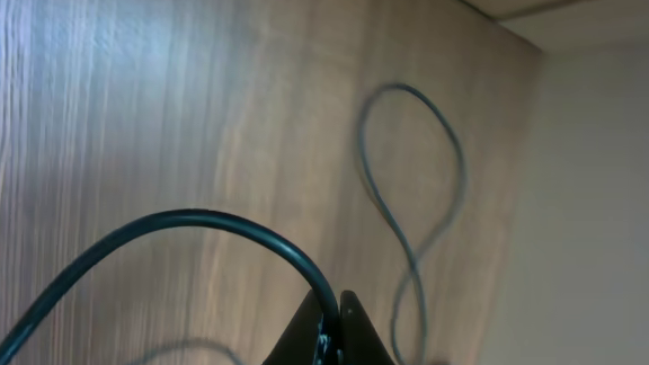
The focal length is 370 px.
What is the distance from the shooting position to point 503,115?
42.7cm

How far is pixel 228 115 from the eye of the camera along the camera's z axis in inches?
10.57

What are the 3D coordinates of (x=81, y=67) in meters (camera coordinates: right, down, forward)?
(-0.146, -0.069, 0.221)

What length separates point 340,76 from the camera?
31.0 centimetres

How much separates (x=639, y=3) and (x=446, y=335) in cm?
38.8

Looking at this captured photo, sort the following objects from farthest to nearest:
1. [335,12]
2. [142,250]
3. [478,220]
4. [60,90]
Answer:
[478,220] → [335,12] → [142,250] → [60,90]

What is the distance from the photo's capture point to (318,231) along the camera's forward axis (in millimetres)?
324

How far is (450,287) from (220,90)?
0.336 m

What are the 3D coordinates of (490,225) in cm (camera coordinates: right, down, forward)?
(20.7, 5.4, 44.8)

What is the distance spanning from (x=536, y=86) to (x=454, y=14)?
0.170 m

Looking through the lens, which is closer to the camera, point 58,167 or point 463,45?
point 58,167

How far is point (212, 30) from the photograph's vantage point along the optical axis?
9.98 inches

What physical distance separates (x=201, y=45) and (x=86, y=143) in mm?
97

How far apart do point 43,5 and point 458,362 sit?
1.734 ft

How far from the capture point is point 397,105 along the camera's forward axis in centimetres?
34.5

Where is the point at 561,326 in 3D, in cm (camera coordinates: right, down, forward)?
(27.1, 16.4, 40.7)

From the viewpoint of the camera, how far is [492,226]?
0.450 meters

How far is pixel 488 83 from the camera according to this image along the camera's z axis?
15.92 inches

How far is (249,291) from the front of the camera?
300mm

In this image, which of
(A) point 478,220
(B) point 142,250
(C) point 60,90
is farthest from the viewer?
(A) point 478,220

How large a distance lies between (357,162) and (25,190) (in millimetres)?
237

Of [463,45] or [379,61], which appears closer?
[379,61]

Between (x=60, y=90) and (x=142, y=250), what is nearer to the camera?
(x=60, y=90)
